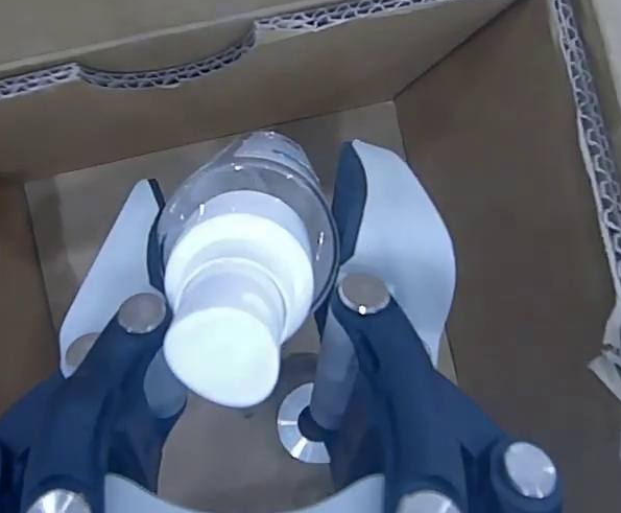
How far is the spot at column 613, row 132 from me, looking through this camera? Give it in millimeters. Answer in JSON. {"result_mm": 147}
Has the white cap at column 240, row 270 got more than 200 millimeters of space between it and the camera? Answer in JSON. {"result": false}
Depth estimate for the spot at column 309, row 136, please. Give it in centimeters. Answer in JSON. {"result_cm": 28.6}
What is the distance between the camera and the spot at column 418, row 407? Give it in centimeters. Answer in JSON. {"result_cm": 8.2}
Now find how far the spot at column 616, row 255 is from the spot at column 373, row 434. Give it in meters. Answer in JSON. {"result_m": 0.109}
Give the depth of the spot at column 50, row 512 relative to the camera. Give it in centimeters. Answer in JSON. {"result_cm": 6.2}
